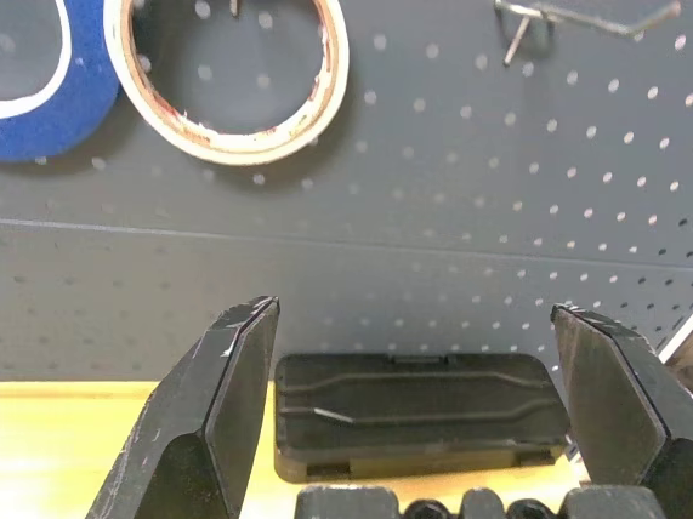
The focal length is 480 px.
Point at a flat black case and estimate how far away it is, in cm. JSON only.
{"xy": [415, 414], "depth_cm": 29.6}
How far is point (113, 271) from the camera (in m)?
0.261
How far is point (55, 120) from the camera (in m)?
0.197
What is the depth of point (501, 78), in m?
0.227
